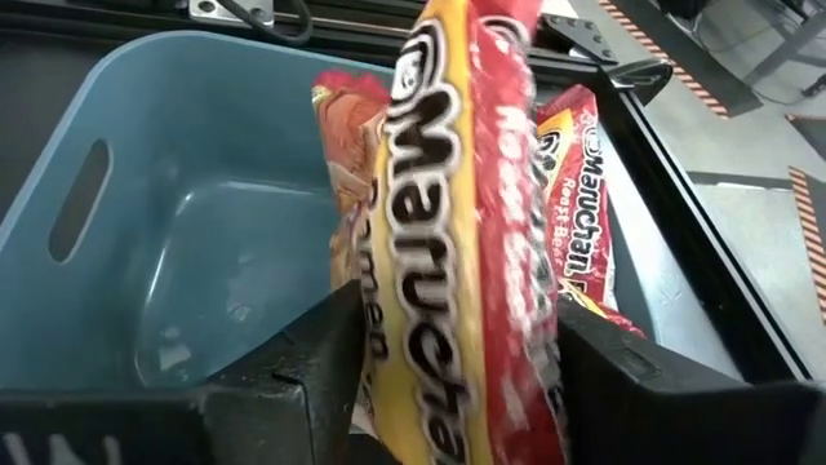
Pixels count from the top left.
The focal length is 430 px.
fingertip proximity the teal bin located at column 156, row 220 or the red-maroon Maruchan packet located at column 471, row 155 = red-maroon Maruchan packet
